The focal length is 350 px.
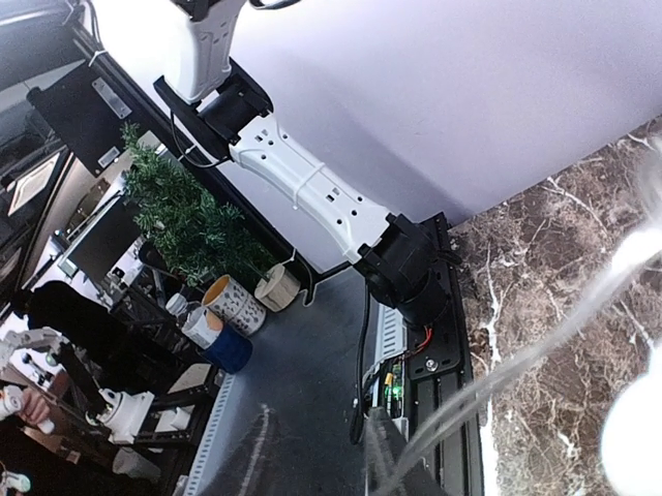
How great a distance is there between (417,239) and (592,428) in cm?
26.2

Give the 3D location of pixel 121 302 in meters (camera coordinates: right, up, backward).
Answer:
(-1.793, -0.480, -2.809)

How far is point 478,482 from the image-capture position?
25.4cm

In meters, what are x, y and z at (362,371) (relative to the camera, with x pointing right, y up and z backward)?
(0.055, -0.166, -0.458)

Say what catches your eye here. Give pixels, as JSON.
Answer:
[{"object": "blurred string", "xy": [538, 347]}]

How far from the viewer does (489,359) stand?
34.4 centimetres

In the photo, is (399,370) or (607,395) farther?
(399,370)

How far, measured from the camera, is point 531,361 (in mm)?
306

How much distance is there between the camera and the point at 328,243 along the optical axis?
0.68m

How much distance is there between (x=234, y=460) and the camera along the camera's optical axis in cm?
6.7

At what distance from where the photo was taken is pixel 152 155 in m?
0.58

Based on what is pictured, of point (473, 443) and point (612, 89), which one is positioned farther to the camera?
point (612, 89)

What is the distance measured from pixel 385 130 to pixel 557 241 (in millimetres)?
303

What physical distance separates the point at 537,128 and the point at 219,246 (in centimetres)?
58.5

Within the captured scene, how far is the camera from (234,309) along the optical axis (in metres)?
0.70

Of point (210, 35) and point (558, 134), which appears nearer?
point (210, 35)

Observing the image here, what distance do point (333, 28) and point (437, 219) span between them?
0.36 meters

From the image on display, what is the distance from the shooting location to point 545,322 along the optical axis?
0.33 metres
